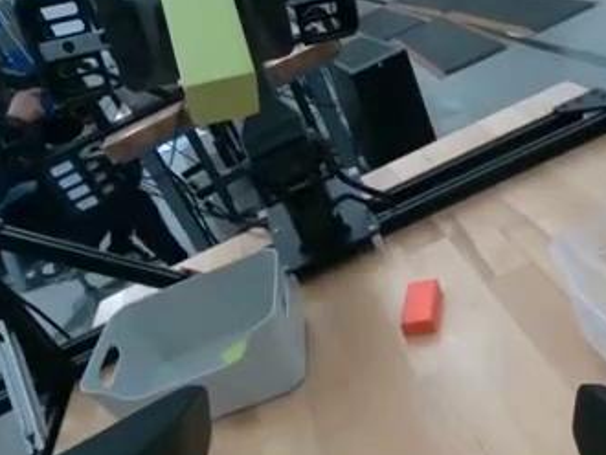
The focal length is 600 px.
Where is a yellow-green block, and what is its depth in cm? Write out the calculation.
Position in the image: (215, 65)
Endpoints: (176, 55), (244, 39)
Apparent size = √((244 - 176)² + (55 - 39)²) = 70 px
Real size ≈ 2.9 cm
Distance from the camera = focal length × real size / apparent size = 600 × 2.9 / 70 = 24.9 cm
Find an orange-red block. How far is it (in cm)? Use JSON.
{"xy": [425, 292], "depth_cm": 55.0}
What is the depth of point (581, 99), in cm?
72.5
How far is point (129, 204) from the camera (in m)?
1.994
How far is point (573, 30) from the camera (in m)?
3.505
